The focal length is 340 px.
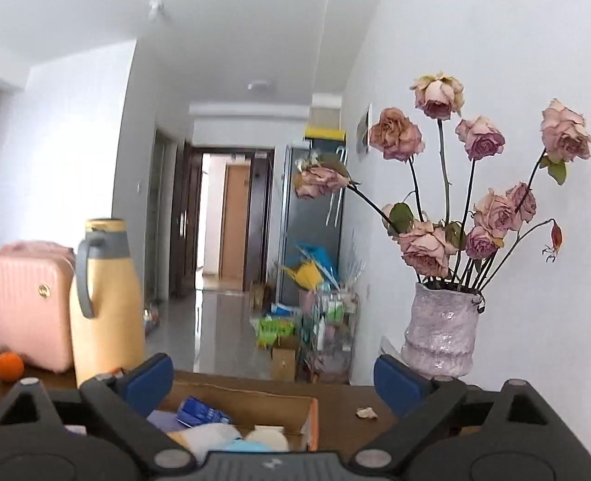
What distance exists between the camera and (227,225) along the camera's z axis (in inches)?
200.57

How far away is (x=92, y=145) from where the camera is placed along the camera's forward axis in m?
2.566

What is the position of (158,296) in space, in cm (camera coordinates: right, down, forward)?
(-169.8, 67.7, 395.8)

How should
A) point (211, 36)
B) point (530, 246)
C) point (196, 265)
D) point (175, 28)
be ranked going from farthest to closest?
point (196, 265), point (211, 36), point (175, 28), point (530, 246)

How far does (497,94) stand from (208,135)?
4563 mm

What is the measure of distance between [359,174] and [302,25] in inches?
52.44

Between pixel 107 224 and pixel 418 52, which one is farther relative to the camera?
pixel 418 52

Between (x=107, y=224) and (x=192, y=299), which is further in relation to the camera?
(x=192, y=299)

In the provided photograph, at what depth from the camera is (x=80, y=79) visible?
2532 millimetres

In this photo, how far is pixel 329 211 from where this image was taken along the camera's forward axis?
3146 mm

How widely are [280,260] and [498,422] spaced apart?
123.10 inches

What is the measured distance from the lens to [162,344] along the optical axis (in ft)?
9.060

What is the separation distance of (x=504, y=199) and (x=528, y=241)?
0.258 metres

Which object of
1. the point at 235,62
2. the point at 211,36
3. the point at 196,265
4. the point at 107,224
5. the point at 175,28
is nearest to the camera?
the point at 107,224

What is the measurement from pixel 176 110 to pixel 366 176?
2865 mm

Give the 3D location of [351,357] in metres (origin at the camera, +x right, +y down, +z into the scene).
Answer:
(0.369, 0.756, 2.117)

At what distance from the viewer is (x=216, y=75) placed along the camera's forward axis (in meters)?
3.475

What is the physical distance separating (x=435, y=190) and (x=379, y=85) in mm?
1140

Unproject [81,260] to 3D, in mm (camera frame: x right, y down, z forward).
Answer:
(-315, 23, 434)

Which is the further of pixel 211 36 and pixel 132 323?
pixel 211 36

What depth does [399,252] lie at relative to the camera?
4.936 ft

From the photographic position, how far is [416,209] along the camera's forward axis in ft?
4.382

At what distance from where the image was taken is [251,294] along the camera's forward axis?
14.010 ft
